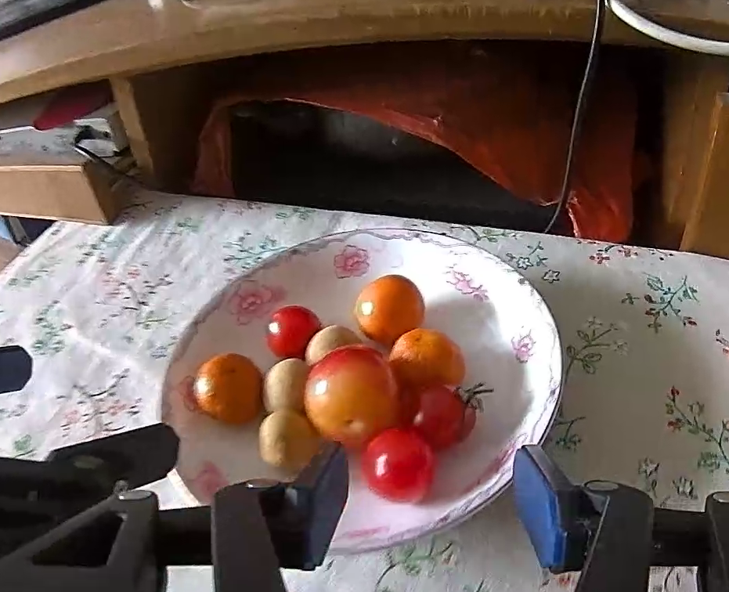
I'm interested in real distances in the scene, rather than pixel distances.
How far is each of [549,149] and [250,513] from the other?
392 mm

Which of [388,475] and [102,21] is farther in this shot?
[102,21]

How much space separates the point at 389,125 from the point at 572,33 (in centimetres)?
15.0

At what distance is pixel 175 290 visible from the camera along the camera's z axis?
36.4 cm

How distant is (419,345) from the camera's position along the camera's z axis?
0.250m

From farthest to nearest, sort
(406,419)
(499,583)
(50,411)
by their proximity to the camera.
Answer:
(50,411) > (406,419) > (499,583)

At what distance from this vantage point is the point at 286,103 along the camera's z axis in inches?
17.54

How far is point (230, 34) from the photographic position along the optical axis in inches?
12.84

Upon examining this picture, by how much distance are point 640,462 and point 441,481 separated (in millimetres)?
87

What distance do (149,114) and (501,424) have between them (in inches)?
14.10

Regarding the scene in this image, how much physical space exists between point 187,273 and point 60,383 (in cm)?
11.1

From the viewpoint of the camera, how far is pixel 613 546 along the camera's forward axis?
71 mm

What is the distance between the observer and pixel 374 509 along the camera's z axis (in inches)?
8.73

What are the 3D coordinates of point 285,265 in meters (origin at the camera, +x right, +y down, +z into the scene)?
(-0.043, -0.016, 0.315)

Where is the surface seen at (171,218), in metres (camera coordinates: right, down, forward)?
(-0.148, -0.060, 0.427)

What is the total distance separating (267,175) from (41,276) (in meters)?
0.200

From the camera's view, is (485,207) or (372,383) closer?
(372,383)

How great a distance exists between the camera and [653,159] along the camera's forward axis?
44.3cm

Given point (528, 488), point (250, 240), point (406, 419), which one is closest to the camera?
point (528, 488)

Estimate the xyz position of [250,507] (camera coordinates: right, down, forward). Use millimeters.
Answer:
(-19, 33, 87)

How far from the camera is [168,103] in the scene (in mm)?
438

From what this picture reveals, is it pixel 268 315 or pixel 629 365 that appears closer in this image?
pixel 629 365

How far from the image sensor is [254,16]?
0.332 m
